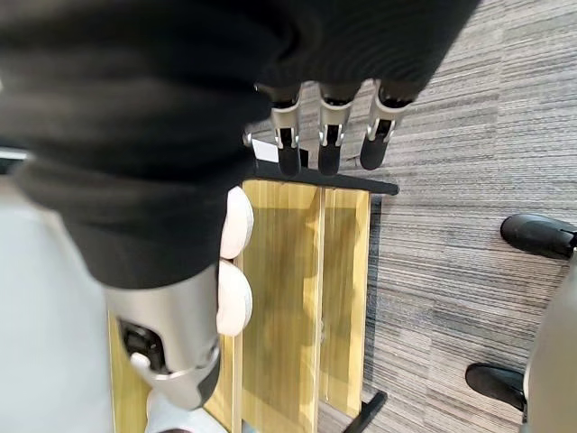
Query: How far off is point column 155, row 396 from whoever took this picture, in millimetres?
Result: The camera is 456mm from point column 155, row 396.
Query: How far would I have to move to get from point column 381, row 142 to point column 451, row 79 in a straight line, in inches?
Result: The distance is about 21.8in.
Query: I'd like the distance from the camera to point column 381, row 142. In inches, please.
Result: Its depth is about 6.5in.
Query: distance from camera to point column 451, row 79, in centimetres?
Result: Maybe 56.6cm.
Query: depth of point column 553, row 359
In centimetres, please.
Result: Maybe 19.5cm.
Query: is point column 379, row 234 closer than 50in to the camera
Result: Yes.
